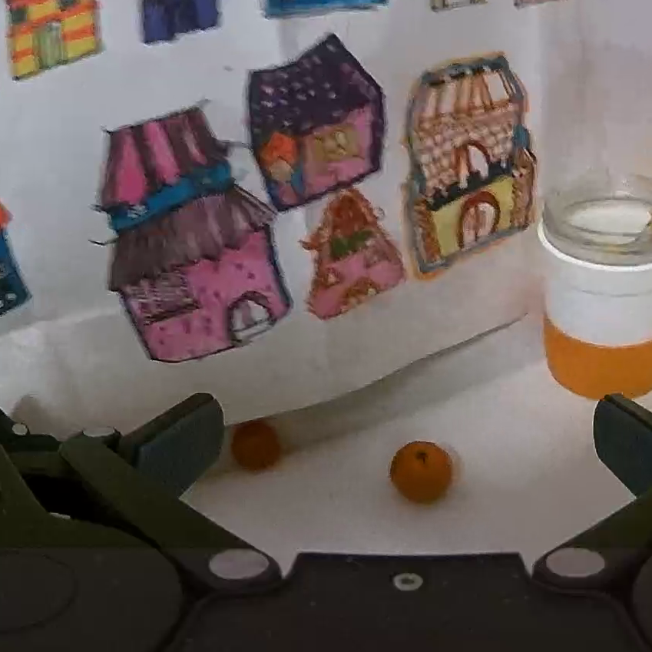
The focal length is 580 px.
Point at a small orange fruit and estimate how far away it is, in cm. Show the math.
Pixel: (421, 471)
Opposite edges: (394, 457), (449, 485)
Size in pixels = √((449 − 394)² + (485 − 457)²) = 62 px
Actual size ≈ 2.9 cm
Distance from the camera = focal length × actual size / size in pixels = 580 × 2.9 / 62 = 27.1 cm
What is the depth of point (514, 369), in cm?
33.6
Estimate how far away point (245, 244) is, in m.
0.24
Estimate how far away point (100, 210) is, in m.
0.21
